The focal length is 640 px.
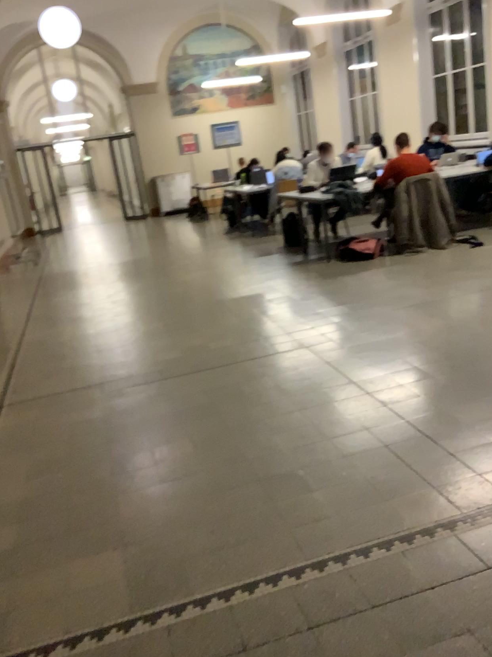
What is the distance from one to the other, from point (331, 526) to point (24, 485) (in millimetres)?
1528

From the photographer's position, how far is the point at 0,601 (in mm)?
2182

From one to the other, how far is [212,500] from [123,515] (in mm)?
369

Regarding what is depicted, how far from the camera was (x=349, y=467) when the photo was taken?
2723 mm

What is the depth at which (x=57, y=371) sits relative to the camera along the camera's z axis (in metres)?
4.63

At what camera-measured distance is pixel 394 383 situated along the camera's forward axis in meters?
3.52

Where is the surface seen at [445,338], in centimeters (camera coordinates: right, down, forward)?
(128, 7, 409)

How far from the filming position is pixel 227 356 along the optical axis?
4424mm

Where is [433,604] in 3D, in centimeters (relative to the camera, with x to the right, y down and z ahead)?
(55, 81, 186)

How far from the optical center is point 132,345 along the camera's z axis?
5.01 metres

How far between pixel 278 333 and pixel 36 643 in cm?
307

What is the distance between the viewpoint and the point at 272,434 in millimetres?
3166

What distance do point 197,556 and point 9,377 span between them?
9.46ft

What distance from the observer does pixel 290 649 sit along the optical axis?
178cm

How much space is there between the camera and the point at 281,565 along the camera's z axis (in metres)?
2.14

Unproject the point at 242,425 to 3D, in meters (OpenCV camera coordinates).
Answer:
(-0.02, 0.50, 3.32)

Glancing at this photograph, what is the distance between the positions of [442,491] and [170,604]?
43.2 inches

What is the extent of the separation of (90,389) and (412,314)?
7.71 ft
